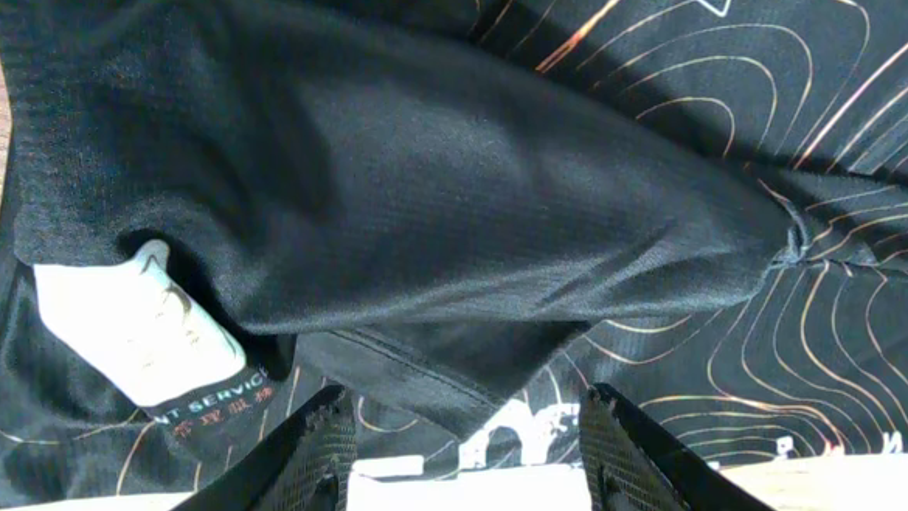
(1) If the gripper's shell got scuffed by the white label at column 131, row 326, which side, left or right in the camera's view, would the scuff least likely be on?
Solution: right
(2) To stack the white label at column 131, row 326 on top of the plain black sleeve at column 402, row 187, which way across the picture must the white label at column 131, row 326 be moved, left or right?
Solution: right
